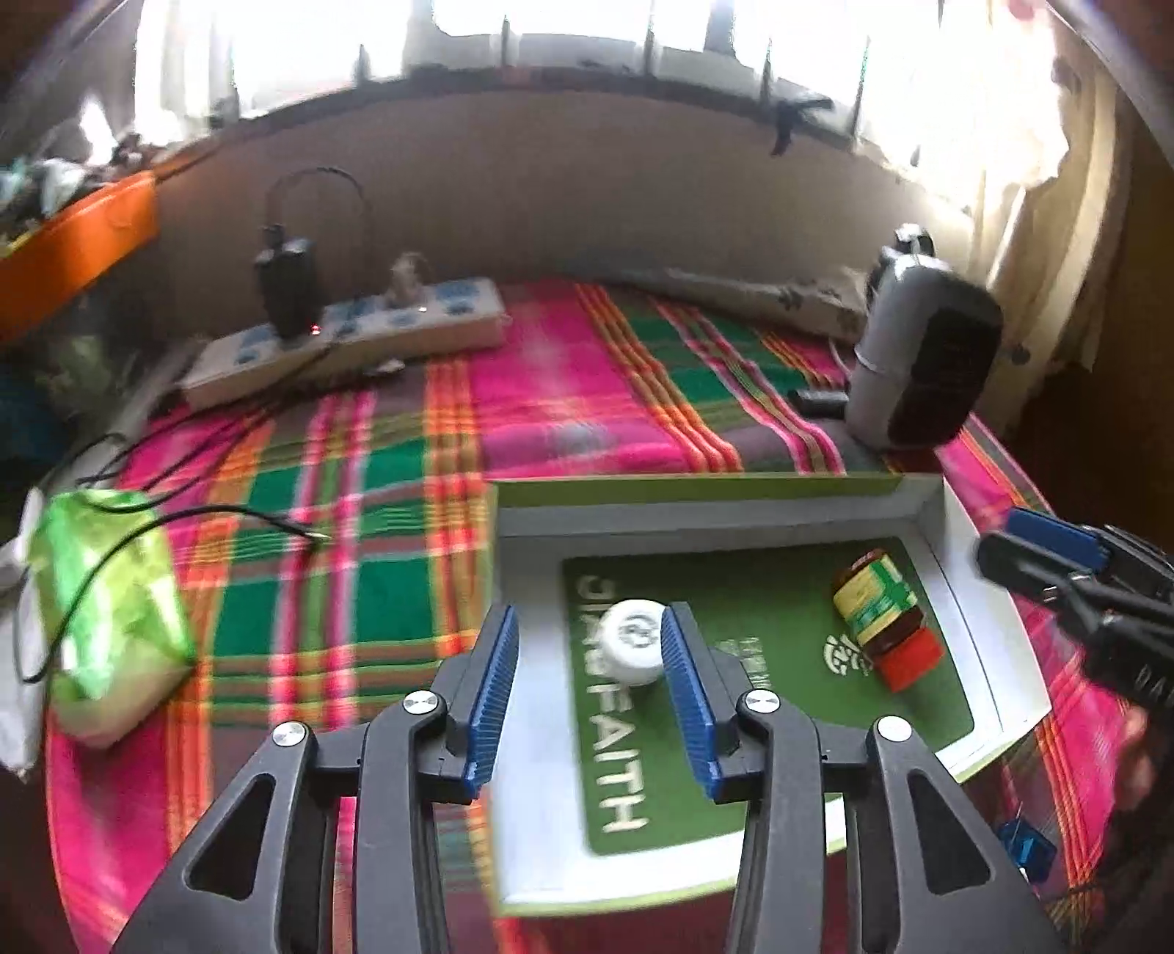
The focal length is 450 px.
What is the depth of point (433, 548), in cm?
18.6
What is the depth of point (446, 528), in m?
0.194
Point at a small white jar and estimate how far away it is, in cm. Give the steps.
Pixel: (634, 643)
Opposite edges: (628, 686), (631, 599)
Size in the image = √((631 − 628)² + (686 − 599)²) = 87 px
Real size ≈ 3.0 cm
Depth = focal length × real size ÷ size in the image = 450 × 3.0 ÷ 87 = 15.5 cm
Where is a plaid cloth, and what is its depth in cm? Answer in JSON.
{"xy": [366, 514], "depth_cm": 19.6}
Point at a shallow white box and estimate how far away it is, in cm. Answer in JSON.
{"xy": [954, 529], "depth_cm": 18.4}
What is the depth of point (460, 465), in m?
0.218
